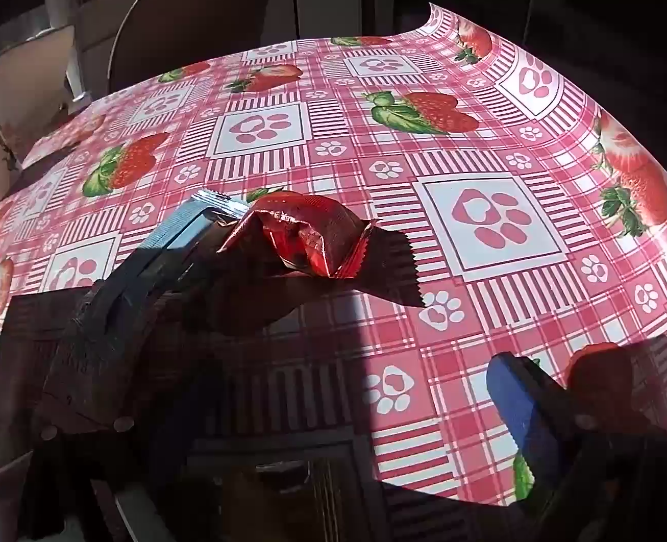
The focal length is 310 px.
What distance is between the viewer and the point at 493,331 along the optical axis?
11.7cm

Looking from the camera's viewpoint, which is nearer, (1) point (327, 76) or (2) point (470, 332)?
(2) point (470, 332)

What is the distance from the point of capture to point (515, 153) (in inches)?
7.21

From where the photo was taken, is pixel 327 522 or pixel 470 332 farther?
pixel 470 332

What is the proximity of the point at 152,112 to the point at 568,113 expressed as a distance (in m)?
0.39

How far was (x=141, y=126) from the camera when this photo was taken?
9.88 inches

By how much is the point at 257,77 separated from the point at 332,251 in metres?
0.27

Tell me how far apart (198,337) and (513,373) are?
121mm

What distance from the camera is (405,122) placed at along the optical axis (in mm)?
209

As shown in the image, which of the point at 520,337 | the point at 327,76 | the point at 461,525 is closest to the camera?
the point at 461,525

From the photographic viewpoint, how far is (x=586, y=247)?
0.438ft

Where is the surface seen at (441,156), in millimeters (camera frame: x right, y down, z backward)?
(68, -73, -183)

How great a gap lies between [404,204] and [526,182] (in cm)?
8.8

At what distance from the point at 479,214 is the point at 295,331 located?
4.43 inches

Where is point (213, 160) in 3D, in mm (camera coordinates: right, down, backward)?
(-83, -75, -195)

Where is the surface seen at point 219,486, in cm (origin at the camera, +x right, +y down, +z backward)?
(-4.2, 7.7, -8.8)

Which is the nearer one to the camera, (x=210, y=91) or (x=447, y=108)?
(x=447, y=108)

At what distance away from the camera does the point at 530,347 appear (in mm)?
111

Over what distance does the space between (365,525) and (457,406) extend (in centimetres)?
5.5

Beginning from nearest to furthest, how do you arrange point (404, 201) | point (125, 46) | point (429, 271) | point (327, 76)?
point (429, 271), point (404, 201), point (327, 76), point (125, 46)

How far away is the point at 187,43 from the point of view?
0.42m

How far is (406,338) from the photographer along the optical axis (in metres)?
0.12

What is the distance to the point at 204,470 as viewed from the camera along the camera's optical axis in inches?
3.62
